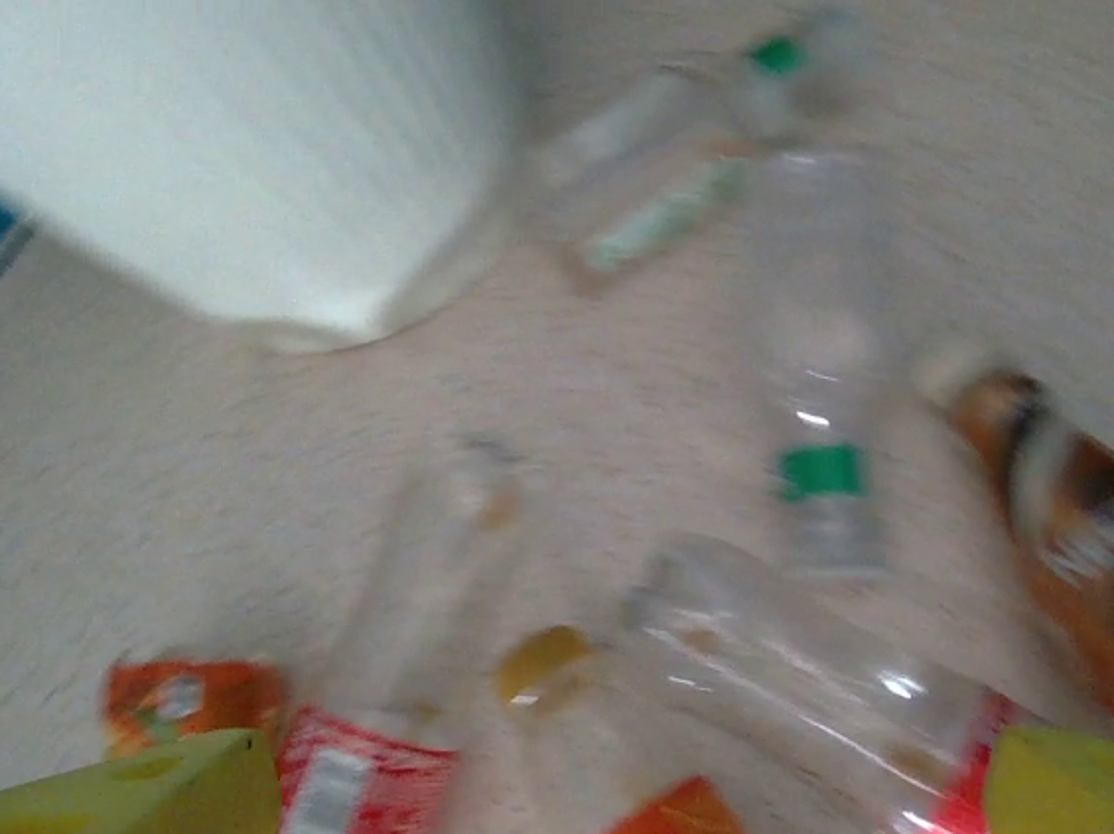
<question>Is the width of the green label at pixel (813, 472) under 40 millimeters?</question>
<answer>Yes</answer>
<question>The camera is staying still. Which way should the green label move so it's centred from side to side in the photo?</question>
<answer>left</answer>
